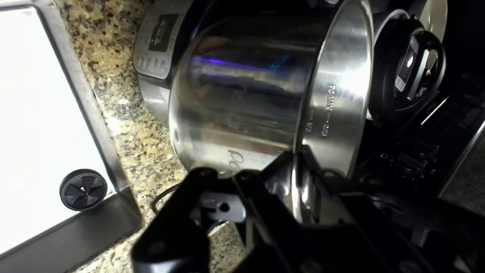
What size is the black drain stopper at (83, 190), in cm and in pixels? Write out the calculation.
True span ≈ 8.4 cm
Edge pixels: (78, 170), (88, 209)
Span in the image = √((88 - 78)² + (209 - 170)²) = 40 px
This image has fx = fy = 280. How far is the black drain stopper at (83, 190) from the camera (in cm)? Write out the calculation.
Depth = focal length × true span / span in the image = 280 × 8.4 / 40 = 58.8 cm
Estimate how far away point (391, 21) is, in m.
0.572
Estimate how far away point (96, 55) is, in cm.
38.8
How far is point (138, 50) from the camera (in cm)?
35.3
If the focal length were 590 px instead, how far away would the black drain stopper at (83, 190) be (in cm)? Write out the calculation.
Depth = focal length × true span / span in the image = 590 × 8.4 / 40 = 123.9 cm
